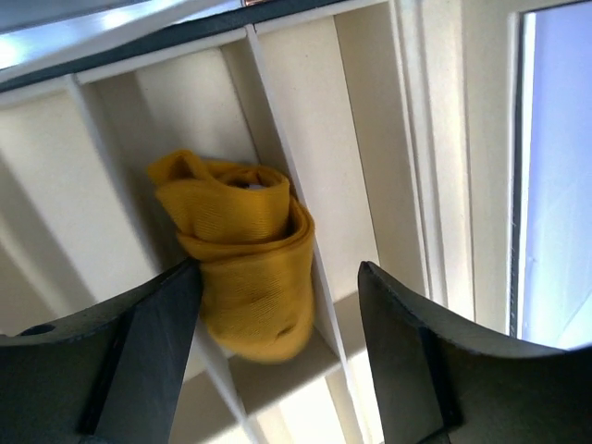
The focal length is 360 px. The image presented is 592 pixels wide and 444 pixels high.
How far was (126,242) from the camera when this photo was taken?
0.559 feet

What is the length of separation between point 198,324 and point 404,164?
120 mm

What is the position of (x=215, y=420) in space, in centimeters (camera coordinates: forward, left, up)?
(18.0, 3.9, -9.8)

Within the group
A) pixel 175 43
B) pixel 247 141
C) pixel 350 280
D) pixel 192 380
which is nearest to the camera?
pixel 175 43

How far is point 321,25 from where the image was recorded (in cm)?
17.5

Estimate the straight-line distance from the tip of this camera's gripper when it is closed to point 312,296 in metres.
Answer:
0.037

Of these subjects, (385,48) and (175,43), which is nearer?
(175,43)

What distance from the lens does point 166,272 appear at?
12.4cm

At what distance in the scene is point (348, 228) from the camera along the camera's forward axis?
0.724 feet

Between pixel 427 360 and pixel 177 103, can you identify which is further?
pixel 177 103

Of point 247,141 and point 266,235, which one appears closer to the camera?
point 266,235

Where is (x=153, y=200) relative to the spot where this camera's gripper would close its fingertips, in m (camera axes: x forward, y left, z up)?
(0.019, 0.060, 0.029)

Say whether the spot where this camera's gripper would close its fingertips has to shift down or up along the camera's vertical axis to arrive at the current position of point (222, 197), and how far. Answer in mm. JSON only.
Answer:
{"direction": "up", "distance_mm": 28}

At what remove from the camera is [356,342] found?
0.205 m

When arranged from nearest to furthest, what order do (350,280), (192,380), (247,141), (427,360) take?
(427,360) → (247,141) → (192,380) → (350,280)

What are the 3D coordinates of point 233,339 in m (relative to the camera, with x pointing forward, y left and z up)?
(0.156, 0.026, -0.049)

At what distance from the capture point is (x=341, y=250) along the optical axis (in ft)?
0.735

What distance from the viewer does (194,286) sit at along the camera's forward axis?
0.137m

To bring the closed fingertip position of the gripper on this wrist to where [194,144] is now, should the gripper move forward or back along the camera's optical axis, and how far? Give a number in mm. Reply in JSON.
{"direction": "forward", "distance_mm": 19}

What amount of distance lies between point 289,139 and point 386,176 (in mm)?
54

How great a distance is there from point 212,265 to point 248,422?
9.1 centimetres

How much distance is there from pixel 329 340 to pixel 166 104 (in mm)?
143

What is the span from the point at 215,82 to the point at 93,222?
0.274 feet

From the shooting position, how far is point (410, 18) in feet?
0.468

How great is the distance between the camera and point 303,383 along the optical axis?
0.186m

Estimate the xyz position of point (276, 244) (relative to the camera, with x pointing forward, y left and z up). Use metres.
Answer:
(0.142, 0.007, -0.008)

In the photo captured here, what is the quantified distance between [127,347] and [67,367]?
22 mm
